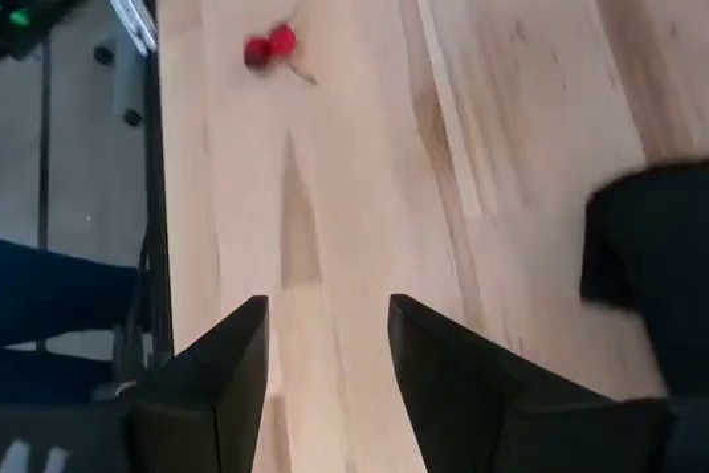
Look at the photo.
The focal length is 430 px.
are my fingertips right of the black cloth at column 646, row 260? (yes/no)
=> No.
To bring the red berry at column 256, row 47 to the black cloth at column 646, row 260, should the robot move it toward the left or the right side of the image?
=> right
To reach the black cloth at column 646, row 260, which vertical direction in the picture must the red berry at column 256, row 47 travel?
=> down
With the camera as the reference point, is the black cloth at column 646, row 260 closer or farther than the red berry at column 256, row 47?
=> closer
